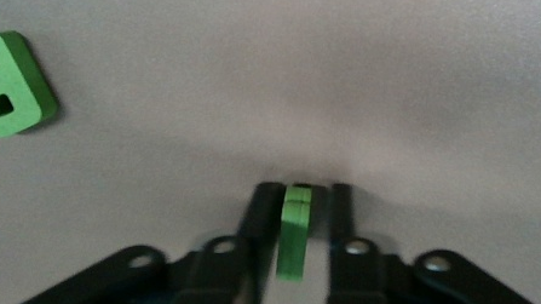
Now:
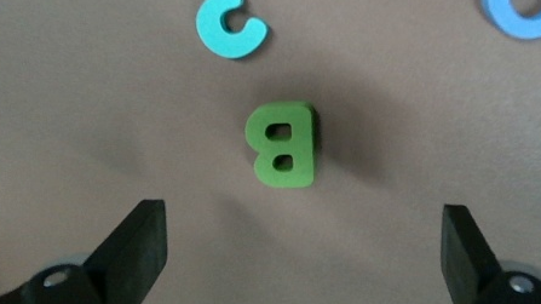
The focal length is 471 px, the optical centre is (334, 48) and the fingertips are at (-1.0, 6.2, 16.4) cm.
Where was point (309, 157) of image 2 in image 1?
[24, 88]
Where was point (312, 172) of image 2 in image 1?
[37, 104]
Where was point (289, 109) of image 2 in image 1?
out of view
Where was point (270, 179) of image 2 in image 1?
out of view
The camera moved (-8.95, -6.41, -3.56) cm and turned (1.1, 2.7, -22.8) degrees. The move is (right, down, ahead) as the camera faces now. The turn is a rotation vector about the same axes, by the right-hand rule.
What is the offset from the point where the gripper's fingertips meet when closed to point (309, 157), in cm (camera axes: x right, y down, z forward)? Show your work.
In image 1: (24, 88)
Lens distortion: small
Without the rotation = (24, 88) rotated by (-1.1, -2.7, 22.8) degrees = (-1, -33)
Shift in x = -1 - 309 = -310 px
Pixels from centre = -1 - 334 = -335 px
Depth = (focal length · move right - pixels from centre · move ahead) / shift = (471 · (-8.95) - (-335) · (-3.56)) / (-310) = (-4215.45 - 1192.6) / (-310) = -5408.05 / (-310) = 17.4 cm
Right of the camera = (x - centre x) · depth / focal length = (309 - 334) · 17.4 / 471 = -0.9 cm
Down from the camera = (y - centre y) · depth / focal length = (157 - 48) · 17.4 / 471 = 4.0 cm
From the fingertips = (right, down, depth) - fingertips = (-0.9, 4.0, 17.4) - (-1.0, 6.2, 16.4) = (0.1, -2.2, 1.0) cm
Between the fingers? no
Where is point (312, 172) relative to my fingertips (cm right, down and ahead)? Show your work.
In image 1: (37, 104)
Lens distortion: small
Without the rotation = (37, 104) rotated by (-1.1, -2.7, 22.8) degrees = (5, -13)
Shift in x = 5 - 312 = -307 px
Pixels from centre = 5 - 334 = -329 px
Depth = (focal length · move right - pixels from centre · move ahead) / shift = (471 · (-8.95) - (-329) · (-3.56)) / (-307) = (-4215.45 - 1171.24) / (-307) = -5386.69 / (-307) = 17.5 cm
Right of the camera = (x - centre x) · depth / focal length = (312 - 334) · 17.5 / 471 = -0.8 cm
Down from the camera = (y - centre y) · depth / focal length = (172 - 48) · 17.5 / 471 = 4.6 cm
From the fingertips = (right, down, depth) - fingertips = (-0.8, 4.6, 17.5) - (-1.0, 6.2, 16.4) = (0.2, -1.6, 1.1) cm
Between the fingers? maybe
